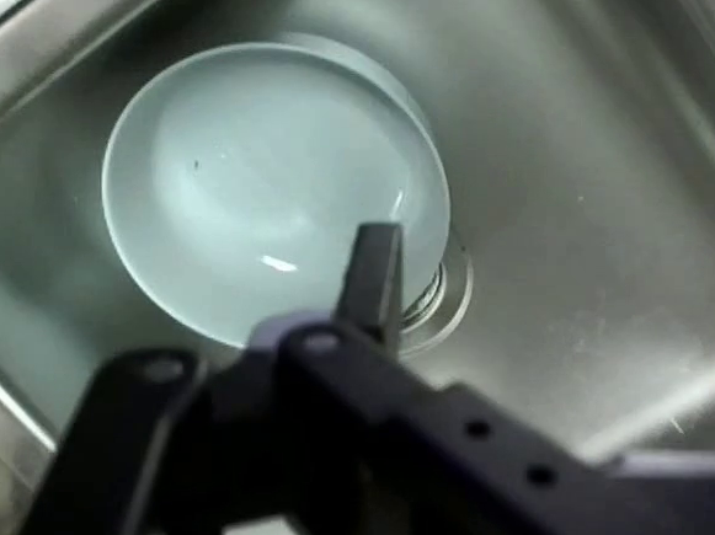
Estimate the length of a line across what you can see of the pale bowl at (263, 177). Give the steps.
True size ≈ 18.1 cm
Edge pixels: (103, 212), (443, 168)
Size in pixels = √((443 - 103)² + (212 - 168)²) = 343 px
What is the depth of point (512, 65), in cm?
50.4
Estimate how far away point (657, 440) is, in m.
0.585
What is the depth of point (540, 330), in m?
0.568
